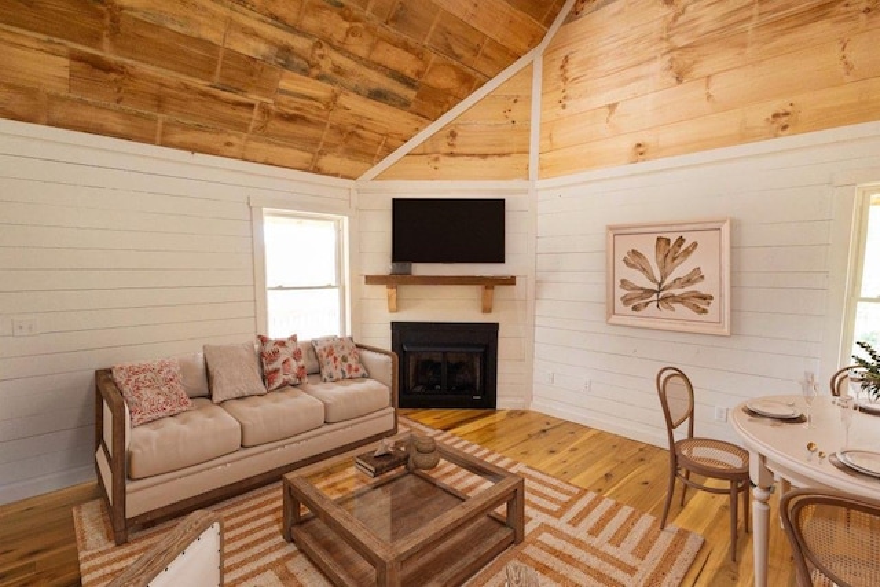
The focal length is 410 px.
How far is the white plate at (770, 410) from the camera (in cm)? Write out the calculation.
Edge pixels: (744, 404), (802, 415)
Real span ≈ 29.5 cm
Span in the image = sqrt((802 - 744)^2 + (415 - 404)^2) = 59 px
Distance = focal length * real span / span in the image = 410 * 29.5 / 59 = 205.0 cm
